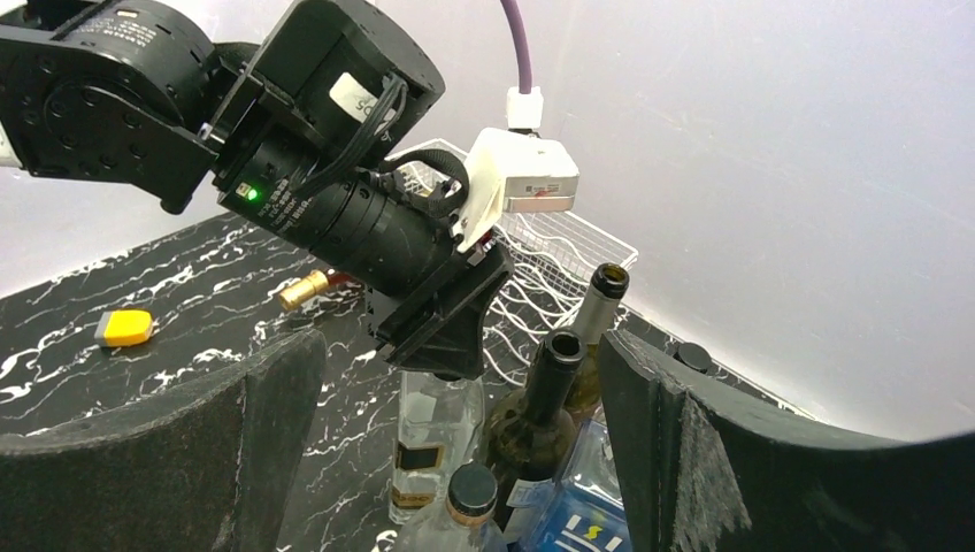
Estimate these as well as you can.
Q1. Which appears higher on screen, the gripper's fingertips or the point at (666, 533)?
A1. The gripper's fingertips are higher in the picture.

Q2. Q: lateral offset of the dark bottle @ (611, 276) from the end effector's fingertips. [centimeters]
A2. Approximately 10.9 centimeters to the right.

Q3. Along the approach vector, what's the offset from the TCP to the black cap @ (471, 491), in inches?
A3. About 0.3 inches.

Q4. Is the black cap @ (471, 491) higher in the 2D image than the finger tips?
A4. No.

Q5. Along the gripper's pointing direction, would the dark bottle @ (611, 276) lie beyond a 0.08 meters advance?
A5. yes

